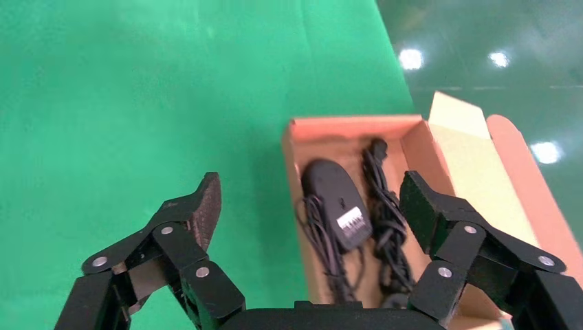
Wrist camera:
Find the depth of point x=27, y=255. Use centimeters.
Depth: 25.2 cm.
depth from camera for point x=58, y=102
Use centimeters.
About 32.2 cm from the camera.
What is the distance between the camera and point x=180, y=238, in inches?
3.8 in.
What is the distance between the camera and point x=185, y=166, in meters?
Around 0.320 m.
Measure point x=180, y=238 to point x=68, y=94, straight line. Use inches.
roughly 13.0 in
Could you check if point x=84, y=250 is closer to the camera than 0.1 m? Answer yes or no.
no
